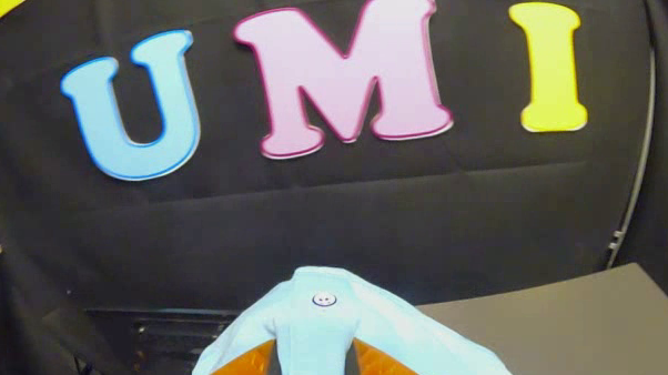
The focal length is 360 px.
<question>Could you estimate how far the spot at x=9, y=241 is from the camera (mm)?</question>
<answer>Somewhere near 744 millimeters.</answer>
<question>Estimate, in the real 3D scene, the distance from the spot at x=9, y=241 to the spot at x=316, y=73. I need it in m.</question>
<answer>Straight line: 1.022 meters.</answer>
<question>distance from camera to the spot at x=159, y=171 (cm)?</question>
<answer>It's about 69.8 centimeters away.</answer>
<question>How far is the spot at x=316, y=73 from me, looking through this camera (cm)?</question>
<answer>63.4 centimeters or so.</answer>
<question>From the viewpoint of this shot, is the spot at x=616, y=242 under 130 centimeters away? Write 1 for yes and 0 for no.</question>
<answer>1</answer>
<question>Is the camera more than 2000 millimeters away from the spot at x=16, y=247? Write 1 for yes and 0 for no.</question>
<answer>0</answer>
